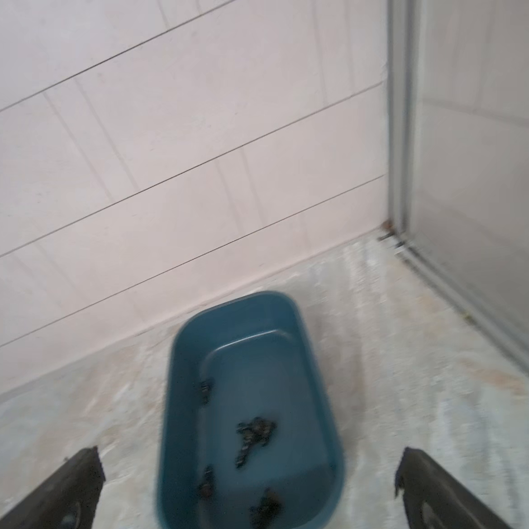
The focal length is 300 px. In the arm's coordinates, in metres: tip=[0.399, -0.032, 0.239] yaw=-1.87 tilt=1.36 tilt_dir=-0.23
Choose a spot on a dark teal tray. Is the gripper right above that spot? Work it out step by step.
Dark teal tray: pixel (241, 344)
Spot straight below the gripper: below the picture
Offset right in the picture ≈ -0.070 m
Offset up in the picture ≈ 0.248 m
Picture right, in the arm's axes = (cos(yaw), sin(yaw)) = (cos(-1.87), sin(-1.87)) = (-0.295, -0.956)
Picture up, in the arm's axes = (-sin(yaw), cos(yaw)) = (0.956, -0.295)
Move = offset right × picture right + offset up × picture up = -0.070 × (-0.295, -0.956) + 0.248 × (0.956, -0.295) = (0.258, -0.006) m
Target = tip + move = (0.399, -0.032) + (0.258, -0.006) = (0.657, -0.038) m
Distance to move = √(0.258² + (-0.006)²) = 0.258 m
Lined up (within 0.02 m)? 0.258 ≥ 0.02, so no
